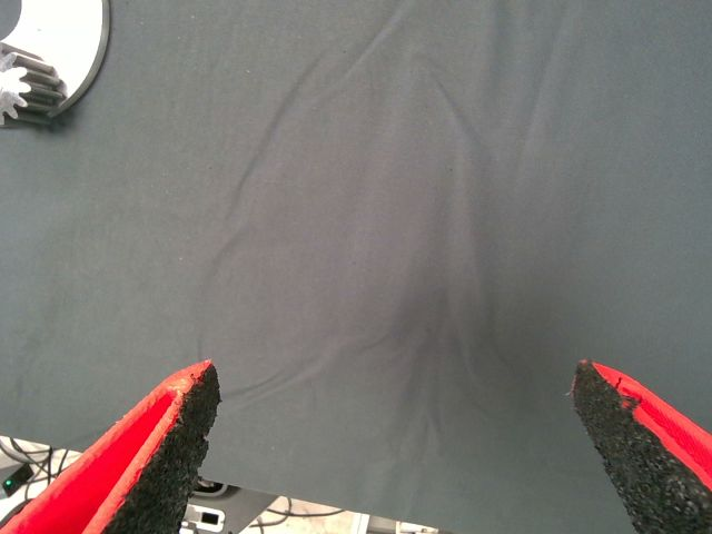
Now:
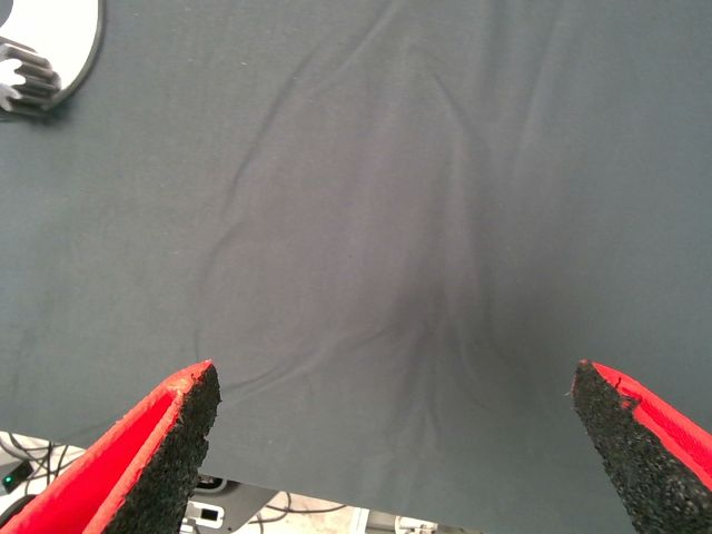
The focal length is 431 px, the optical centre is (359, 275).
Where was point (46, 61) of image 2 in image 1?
[52, 69]
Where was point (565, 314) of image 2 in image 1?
[568, 320]
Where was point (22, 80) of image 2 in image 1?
[28, 88]
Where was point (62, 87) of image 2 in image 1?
[69, 94]
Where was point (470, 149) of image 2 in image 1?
[473, 156]
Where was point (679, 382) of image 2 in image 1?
[681, 388]
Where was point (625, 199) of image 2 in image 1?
[628, 206]
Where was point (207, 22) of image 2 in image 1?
[212, 30]
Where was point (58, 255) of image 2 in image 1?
[62, 261]
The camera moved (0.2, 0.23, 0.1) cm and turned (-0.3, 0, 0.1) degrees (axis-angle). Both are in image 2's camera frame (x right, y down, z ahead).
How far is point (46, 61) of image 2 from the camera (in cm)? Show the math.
In image 1: (52, 69)
Lens distortion: small
Corrected for the turn = (52, 69) rotated by (0.3, 0, -0.1) degrees = (51, 67)
Disparity in y = 67 − 61 = 6 px, too small to triangulate
Depth ≈ 24.2 cm
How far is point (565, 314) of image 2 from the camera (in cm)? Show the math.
In image 1: (568, 320)
Lens distortion: small
Corrected for the turn = (568, 320) rotated by (0.3, 0, -0.1) degrees = (568, 317)
Disparity in x = 568 − 565 = 3 px, too small to triangulate
Depth ≈ 28.2 cm
